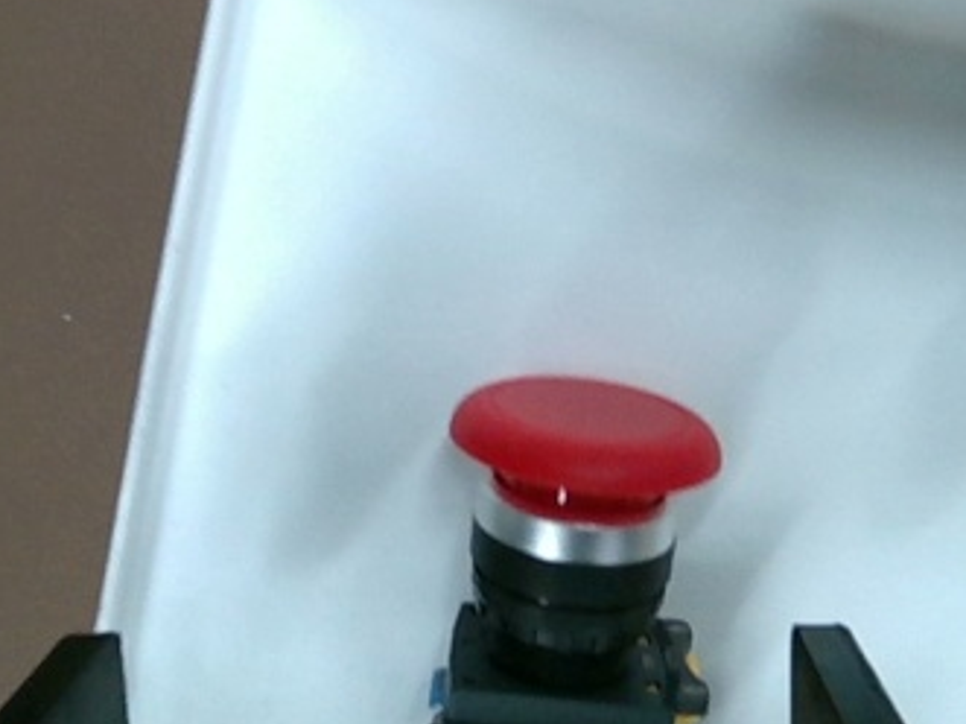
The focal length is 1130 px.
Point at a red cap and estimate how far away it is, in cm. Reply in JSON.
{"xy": [579, 451], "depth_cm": 19.4}
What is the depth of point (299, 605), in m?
0.249
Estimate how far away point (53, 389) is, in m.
0.333
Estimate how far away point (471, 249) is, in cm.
23.4
